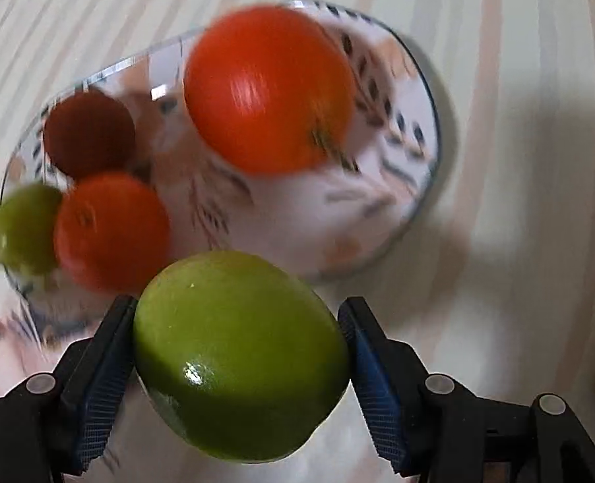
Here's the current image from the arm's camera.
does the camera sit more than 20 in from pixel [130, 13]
no
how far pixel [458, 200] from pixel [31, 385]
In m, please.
0.194
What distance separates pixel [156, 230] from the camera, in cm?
19.0
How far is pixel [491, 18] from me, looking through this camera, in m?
0.208
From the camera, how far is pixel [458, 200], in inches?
7.8
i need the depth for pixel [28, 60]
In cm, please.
29.2
